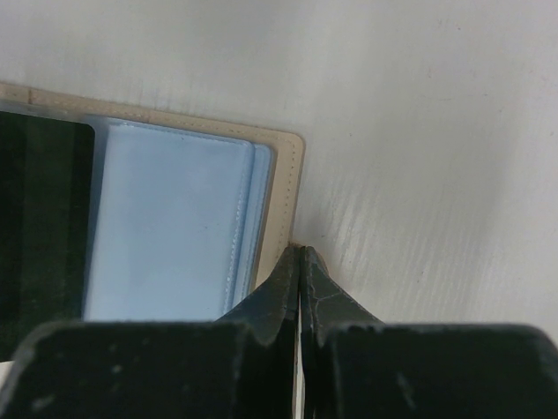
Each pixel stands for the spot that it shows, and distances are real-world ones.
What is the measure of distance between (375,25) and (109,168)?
0.370ft

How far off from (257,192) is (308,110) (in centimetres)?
3.7

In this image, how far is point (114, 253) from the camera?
5.67 inches

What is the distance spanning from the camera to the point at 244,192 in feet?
0.49

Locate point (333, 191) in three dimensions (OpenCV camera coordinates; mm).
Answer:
(22, -7, 152)

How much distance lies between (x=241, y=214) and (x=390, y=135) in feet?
0.22

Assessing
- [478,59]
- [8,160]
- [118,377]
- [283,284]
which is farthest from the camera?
[478,59]

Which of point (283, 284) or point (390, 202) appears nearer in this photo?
point (283, 284)

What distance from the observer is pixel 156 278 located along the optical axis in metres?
0.15

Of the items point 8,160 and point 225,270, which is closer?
point 8,160

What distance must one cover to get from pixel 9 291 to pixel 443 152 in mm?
166

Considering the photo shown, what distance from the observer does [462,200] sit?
0.502 ft

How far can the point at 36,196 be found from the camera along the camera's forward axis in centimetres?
13.1

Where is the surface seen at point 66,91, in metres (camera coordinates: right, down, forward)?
(-0.078, -0.044, 0.146)

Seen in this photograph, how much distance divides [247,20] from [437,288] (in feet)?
0.43

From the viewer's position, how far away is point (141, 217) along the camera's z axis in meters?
0.14

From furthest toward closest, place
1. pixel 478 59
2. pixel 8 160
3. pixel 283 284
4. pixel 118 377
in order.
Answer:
pixel 478 59
pixel 8 160
pixel 283 284
pixel 118 377

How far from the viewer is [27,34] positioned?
143 mm

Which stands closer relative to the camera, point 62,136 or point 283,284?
point 283,284

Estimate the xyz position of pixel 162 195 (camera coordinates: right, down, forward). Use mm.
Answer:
(-43, -5, 144)

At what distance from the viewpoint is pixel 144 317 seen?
14.9cm

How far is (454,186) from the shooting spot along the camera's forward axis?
152 mm

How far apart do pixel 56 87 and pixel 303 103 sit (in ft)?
0.30
